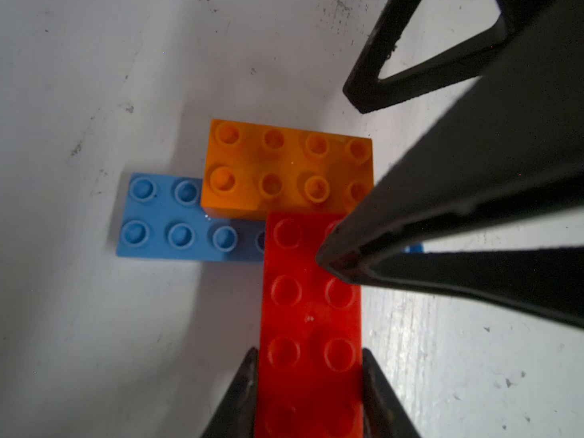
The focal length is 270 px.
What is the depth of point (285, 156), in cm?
9.9
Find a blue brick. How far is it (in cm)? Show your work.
Pixel: (167, 221)
Edges: (189, 259), (195, 178)
Span in pixels = √((195 - 189)² + (259 - 178)²) = 81 px
True span ≈ 3.0 cm
Distance = focal length × true span / span in pixels = 270 × 3.0 / 81 = 10.0 cm
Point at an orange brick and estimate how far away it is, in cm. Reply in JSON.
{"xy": [287, 167], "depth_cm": 9.8}
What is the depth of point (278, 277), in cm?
8.4
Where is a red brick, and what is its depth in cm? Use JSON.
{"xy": [310, 325], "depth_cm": 8.4}
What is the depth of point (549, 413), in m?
0.137
